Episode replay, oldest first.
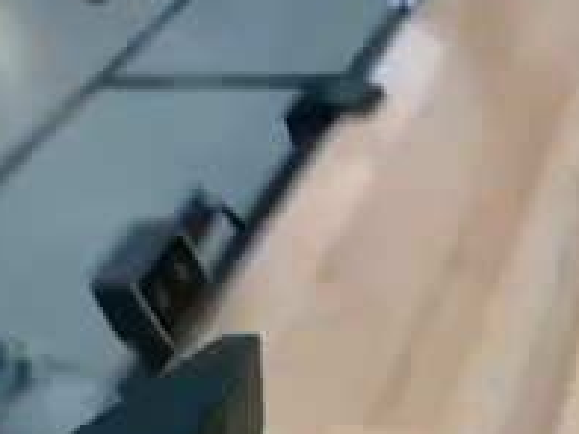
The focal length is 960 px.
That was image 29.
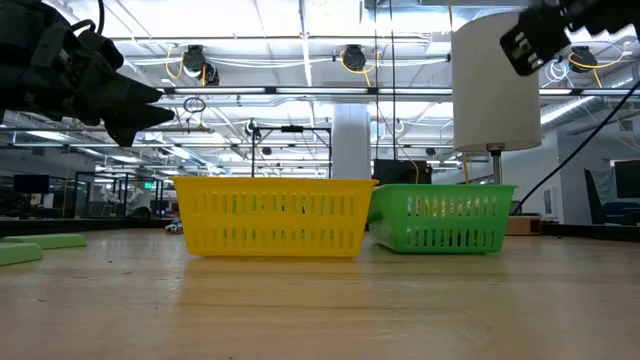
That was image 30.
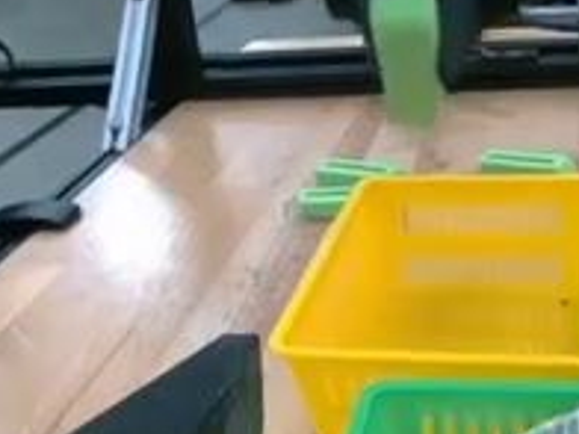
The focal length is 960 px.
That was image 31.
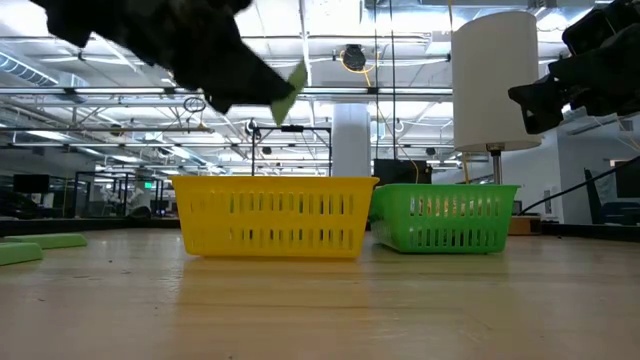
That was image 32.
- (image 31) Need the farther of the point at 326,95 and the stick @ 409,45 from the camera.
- The point at 326,95.
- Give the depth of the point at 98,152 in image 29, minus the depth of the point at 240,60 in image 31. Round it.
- 1.46 metres.
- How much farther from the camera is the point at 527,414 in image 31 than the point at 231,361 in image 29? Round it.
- 0.20 metres.
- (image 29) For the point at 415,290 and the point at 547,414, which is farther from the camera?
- The point at 415,290.
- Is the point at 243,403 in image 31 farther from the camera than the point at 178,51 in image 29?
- No.
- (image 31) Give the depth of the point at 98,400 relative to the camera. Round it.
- Approximately 0.43 metres.
